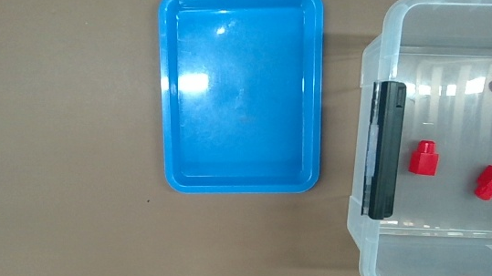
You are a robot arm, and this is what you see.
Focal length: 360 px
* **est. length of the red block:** 2.3 in.
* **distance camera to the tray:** 24.0 in.
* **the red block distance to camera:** 23.0 in.
